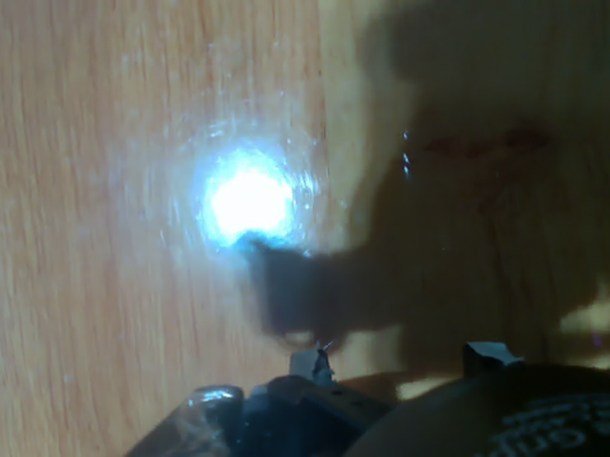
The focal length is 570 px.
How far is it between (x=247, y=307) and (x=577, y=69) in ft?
0.558

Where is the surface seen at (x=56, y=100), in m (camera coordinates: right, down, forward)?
(-0.104, -0.053, 0.240)

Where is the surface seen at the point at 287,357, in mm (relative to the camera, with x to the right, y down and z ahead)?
(-8, 58, 258)

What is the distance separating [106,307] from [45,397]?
0.052 m

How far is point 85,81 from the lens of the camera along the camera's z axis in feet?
0.782

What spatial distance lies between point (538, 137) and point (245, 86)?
12.3 cm

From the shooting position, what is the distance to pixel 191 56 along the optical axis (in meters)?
0.237

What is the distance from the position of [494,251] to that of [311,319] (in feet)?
0.277

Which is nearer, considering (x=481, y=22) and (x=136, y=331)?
(x=481, y=22)

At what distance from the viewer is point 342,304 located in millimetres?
253

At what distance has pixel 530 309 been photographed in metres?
0.254

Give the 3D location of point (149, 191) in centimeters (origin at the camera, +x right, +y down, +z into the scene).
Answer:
(-6.7, -1.6, 24.5)

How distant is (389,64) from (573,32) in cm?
7.5

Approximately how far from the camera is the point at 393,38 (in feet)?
0.774

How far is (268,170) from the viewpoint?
0.244 m

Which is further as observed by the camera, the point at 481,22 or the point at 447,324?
the point at 447,324

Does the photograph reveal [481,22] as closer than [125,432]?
Yes

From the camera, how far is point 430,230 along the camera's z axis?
248 mm

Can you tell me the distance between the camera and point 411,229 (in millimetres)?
248

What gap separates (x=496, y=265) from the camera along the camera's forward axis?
0.251 m

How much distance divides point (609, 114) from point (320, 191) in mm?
123
